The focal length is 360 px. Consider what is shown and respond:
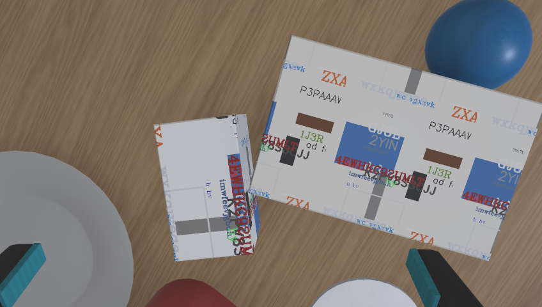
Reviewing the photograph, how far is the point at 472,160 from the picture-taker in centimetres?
16.1

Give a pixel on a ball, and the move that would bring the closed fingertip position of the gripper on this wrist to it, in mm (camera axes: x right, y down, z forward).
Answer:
(479, 42), offset (125, -89, 88)

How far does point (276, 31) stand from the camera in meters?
0.254

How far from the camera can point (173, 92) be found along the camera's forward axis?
0.264 metres

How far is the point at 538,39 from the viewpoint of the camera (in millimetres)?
245

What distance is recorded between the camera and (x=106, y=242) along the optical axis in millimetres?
268

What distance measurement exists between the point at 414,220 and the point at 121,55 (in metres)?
0.223

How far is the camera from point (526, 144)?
6.24 inches

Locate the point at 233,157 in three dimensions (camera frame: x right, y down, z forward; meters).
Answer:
(-0.022, 0.002, 0.210)

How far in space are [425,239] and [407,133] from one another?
0.050 metres

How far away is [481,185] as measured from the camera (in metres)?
0.162

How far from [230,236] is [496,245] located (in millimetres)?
194

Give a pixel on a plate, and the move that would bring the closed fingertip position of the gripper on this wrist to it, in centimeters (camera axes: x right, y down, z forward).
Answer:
(64, 233), offset (-14.4, 3.1, 16.9)

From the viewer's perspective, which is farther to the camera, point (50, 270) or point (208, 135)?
point (50, 270)

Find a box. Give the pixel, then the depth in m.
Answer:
(394,147), 0.162 m

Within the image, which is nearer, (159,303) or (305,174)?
(305,174)

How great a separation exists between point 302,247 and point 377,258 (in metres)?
0.056

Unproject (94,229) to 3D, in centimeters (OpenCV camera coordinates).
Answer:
(-13.1, 5.7, 27.0)

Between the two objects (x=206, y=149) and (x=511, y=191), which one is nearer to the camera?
(x=511, y=191)

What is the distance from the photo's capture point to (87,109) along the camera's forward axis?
10.57 inches
